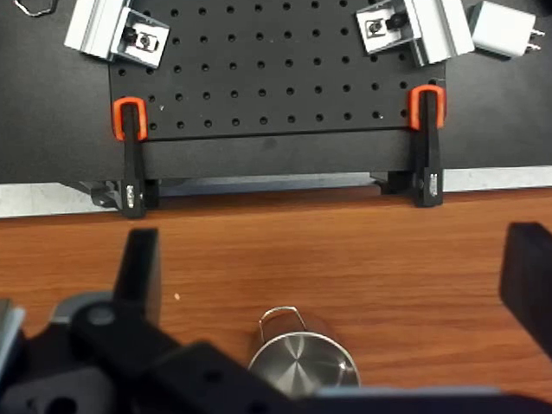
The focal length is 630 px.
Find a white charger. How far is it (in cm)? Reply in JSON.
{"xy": [503, 29], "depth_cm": 56.4}
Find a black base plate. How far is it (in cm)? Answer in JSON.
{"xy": [267, 35], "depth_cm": 58.0}
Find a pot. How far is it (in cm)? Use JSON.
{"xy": [299, 363], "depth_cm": 57.3}
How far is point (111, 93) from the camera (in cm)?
59.3
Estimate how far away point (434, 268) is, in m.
0.583
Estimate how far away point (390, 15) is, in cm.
56.9
